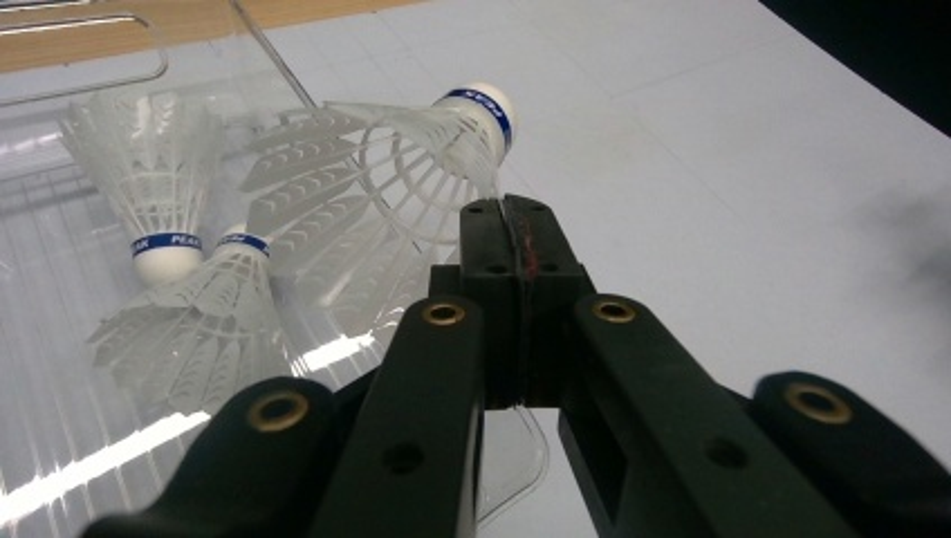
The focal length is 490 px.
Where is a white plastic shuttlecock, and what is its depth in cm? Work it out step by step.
Location: (144, 140)
Endpoints: (109, 200), (222, 136)
Size in the image = √((222 - 109)² + (200 - 136)²) = 130 px
Physical size ≈ 5.4 cm
Distance from the camera = focal length × physical size / size in the image = 490 × 5.4 / 130 = 20.4 cm
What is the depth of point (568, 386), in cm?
8.5
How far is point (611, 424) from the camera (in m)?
0.066
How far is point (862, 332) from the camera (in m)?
0.291
